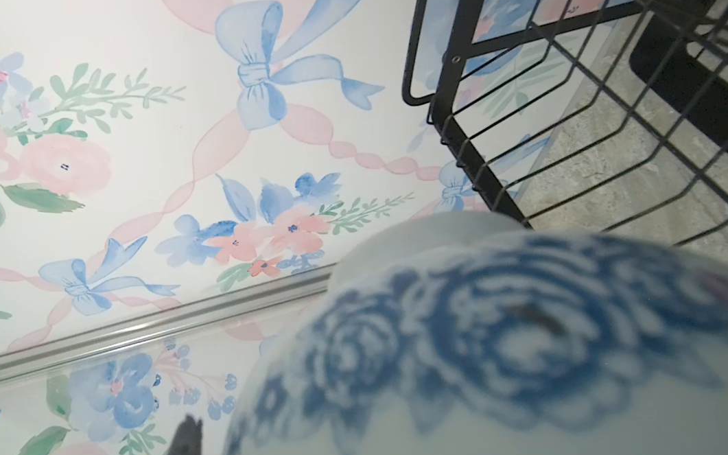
Taking depth into account, the point at (251, 121) and the point at (111, 378) are 46.2 cm apart.
The point at (246, 359) sits 70.7 cm from the camera.
Looking at the point at (66, 136) and the point at (151, 215), the one further back is the point at (151, 215).
Given the point at (251, 121) and the point at (111, 378), the farther one from the lens is the point at (111, 378).
The 3D distance between the point at (92, 44) and the point at (25, 87) comes to 7.4 cm.
The estimated depth of the point at (92, 44) from the camera is 33.4 cm.
